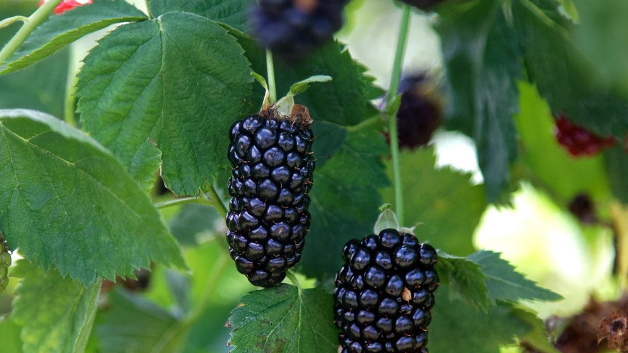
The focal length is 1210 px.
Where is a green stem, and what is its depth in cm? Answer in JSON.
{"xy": [394, 117], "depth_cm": 23.8}
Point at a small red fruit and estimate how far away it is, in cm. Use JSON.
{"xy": [579, 138], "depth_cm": 29.1}
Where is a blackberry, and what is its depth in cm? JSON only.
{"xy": [384, 317], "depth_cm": 21.6}
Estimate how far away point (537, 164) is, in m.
0.333
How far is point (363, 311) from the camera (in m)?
0.217
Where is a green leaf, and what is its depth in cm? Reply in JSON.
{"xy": [483, 81], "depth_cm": 27.1}
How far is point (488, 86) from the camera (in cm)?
26.9
